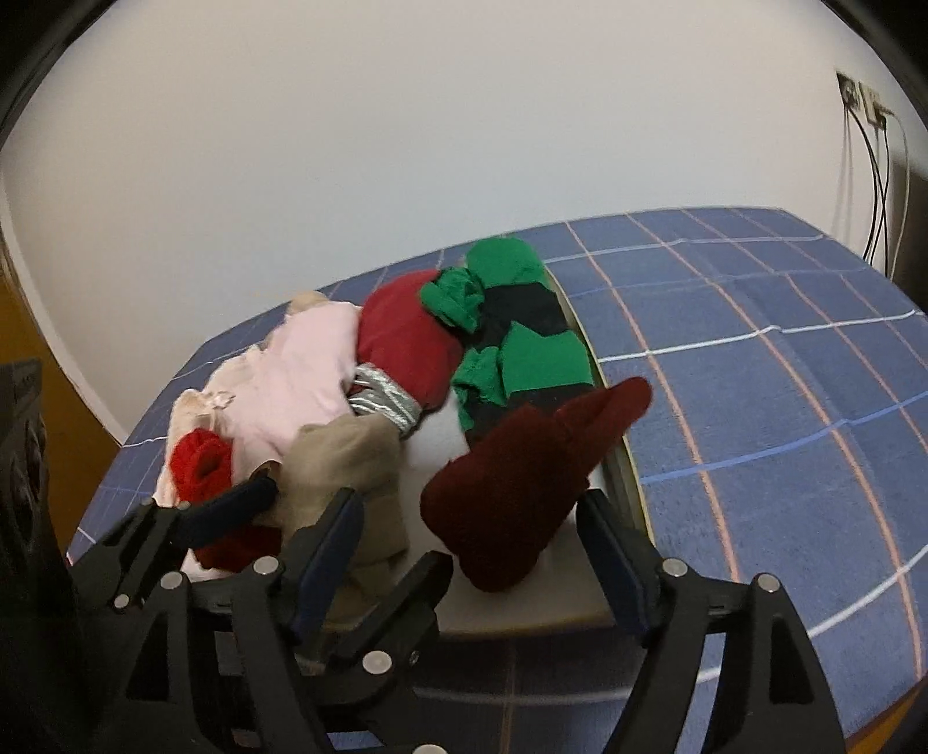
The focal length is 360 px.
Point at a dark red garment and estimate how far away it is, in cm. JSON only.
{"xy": [497, 503], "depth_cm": 10.6}
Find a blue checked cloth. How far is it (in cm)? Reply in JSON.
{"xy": [736, 339], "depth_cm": 18.9}
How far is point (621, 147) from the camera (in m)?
0.362
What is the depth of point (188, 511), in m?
0.098
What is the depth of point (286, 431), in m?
0.157
